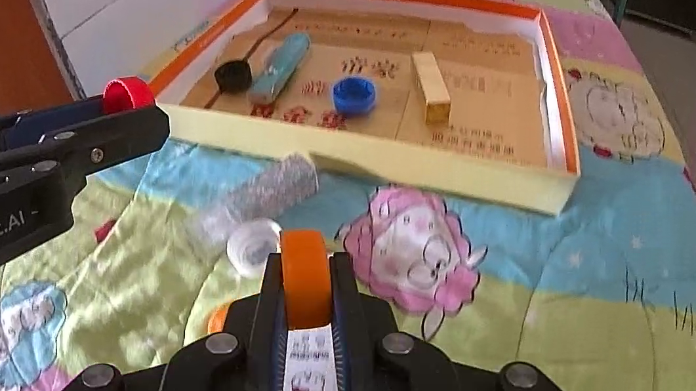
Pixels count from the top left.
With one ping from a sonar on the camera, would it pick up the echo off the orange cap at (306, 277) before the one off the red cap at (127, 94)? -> yes
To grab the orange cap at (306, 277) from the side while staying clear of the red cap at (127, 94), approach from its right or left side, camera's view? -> right
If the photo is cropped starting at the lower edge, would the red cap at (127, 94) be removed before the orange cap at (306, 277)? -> no
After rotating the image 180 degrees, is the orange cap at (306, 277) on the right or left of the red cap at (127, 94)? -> left
